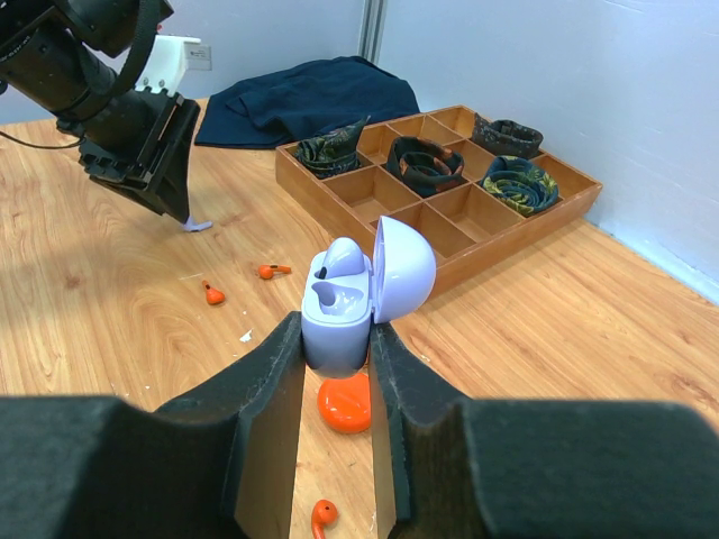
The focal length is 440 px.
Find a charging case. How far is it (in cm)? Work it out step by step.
Position in the image: (340, 305)
Edge pixels: (304, 346), (415, 231)
Size in the image = √((415 − 304)² + (346 − 231)²) = 160 px
Real size ≈ 4.6 cm
Distance from the camera = focal length × real size / size in the image = 440 × 4.6 / 160 = 12.6 cm
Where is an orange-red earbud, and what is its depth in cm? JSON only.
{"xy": [326, 511], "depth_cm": 28.1}
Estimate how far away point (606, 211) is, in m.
0.60
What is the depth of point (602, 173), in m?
0.59
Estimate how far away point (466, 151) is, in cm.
61.7
